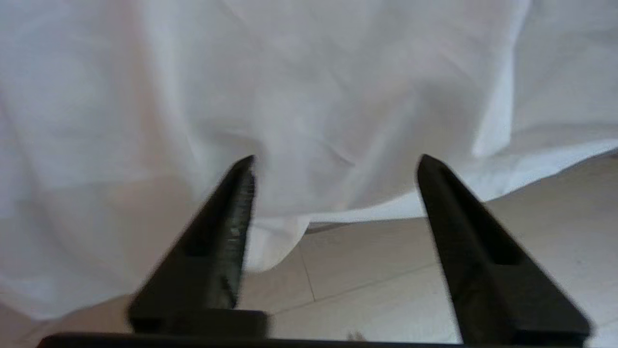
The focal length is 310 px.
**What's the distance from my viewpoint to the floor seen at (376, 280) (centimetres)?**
That's 61.9 centimetres.

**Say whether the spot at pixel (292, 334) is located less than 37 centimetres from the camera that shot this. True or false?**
False.

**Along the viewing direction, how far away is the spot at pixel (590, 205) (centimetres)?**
The camera is 75.9 centimetres from the spot at pixel (590, 205).

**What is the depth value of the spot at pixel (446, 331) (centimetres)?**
Its depth is about 58.1 centimetres.

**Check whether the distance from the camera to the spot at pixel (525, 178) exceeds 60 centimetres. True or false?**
False.

